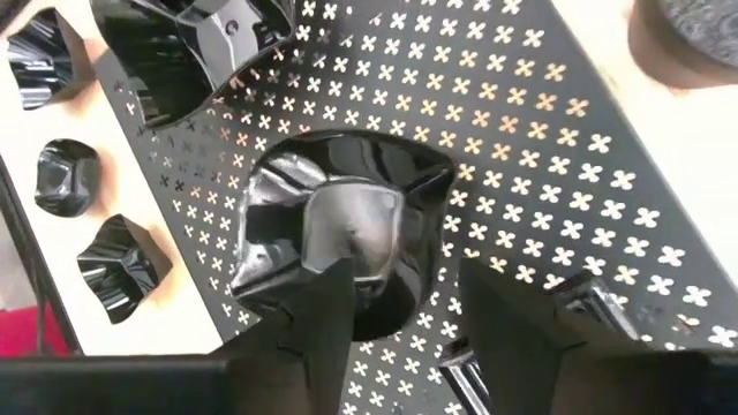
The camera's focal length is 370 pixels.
1. From the camera's view, to reach the plate located at column 340, row 231, which way must the rack located at column 554, row 173 travel horizontally?
left
2. fingertips past the rack located at column 554, row 173 after moving the gripper 35 mm forward? Answer yes or no.
no
3. Looking at the photo, should the gripper move up or down to increase its distance from the rack located at column 554, row 173?
down
